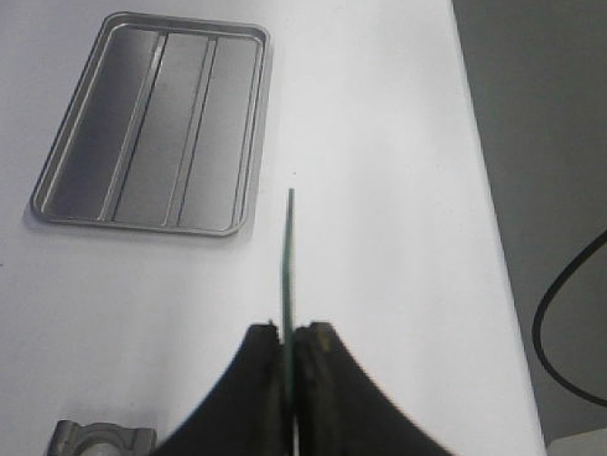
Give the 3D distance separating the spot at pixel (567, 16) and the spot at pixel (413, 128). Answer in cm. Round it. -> 148 centimetres.
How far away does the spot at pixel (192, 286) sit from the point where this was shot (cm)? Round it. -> 39 centimetres.
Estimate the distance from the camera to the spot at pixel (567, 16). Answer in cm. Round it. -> 173 centimetres.
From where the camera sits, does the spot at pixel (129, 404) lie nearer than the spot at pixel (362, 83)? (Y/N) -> Y.
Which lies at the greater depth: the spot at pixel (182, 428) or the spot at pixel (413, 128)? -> The spot at pixel (413, 128).
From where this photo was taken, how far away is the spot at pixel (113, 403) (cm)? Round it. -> 34 centimetres.
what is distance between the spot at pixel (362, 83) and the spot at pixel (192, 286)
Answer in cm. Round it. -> 24 centimetres.
